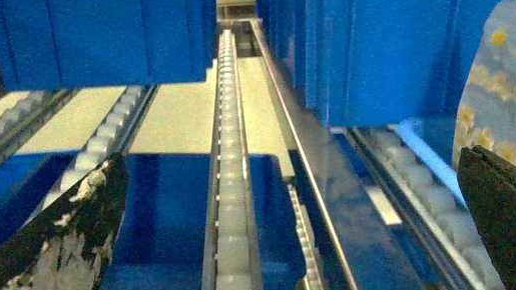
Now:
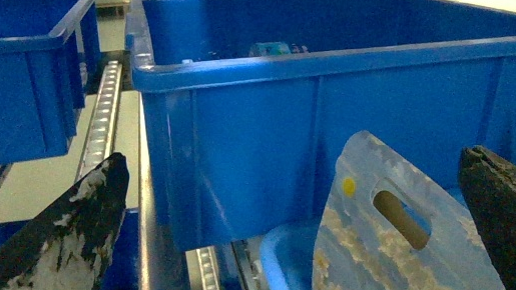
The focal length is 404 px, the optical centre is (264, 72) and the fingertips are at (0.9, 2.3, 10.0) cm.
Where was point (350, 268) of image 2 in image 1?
[498, 108]
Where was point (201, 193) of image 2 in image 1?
[353, 71]
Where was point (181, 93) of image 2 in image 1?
out of view
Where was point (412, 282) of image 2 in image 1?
out of view
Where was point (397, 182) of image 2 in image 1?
out of view
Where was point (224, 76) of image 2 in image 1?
out of view
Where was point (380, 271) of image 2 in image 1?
out of view
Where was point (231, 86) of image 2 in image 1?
out of view
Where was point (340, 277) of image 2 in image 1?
[487, 119]
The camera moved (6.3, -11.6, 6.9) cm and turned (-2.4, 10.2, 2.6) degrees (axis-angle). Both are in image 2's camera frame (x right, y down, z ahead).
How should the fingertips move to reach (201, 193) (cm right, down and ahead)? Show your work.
Match in image 1: (353, 71)
Lens distortion: small
Corrected for the turn = (353, 71) rotated by (2.4, -10.2, -2.6) degrees = (279, 52)
Shift in y = 52 − 193 = -141 px
Pixels from centre = 52 − 72 = -20 px
Depth = (focal length × move down − pixels from centre × move ahead) ÷ shift = (404 × (-11.6) − (-20) × 6.9) ÷ (-141) = (-4686.4 − (-138)) ÷ (-141) = -4548.4 ÷ (-141) = 32.3 cm
Right of the camera = (x − centre x) × depth ÷ focal length = (201 − 264) × 32.3 ÷ 404 = -5.0 cm
Down from the camera = (y − centre y) × depth ÷ focal length = (193 − 72) × 32.3 ÷ 404 = 9.7 cm
From the fingertips = (right, down, depth) − fingertips = (-5.0, 9.7, 32.3) − (0.9, 2.3, 10.0) = (-5.9, 7.4, 22.3) cm
Is that point where the fingertips would close? no
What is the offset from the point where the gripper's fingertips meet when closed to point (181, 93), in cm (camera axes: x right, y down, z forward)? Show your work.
Match in image 1: out of view, so can't triangulate
Depth by eye ≈ 28.4 cm
Right of the camera = (x − centre x) × depth ÷ focal length = (181 − 264) × 28.4 ÷ 404 = -5.8 cm
Down from the camera = (y − centre y) × depth ÷ focal length = (93 − 72) × 28.4 ÷ 404 = 1.5 cm
From the fingertips = (right, down, depth) − fingertips = (-5.8, 1.5, 28.4) − (0.9, 2.3, 10.0) = (-6.7, -0.8, 18.4) cm
Is that point where the fingertips would close? no
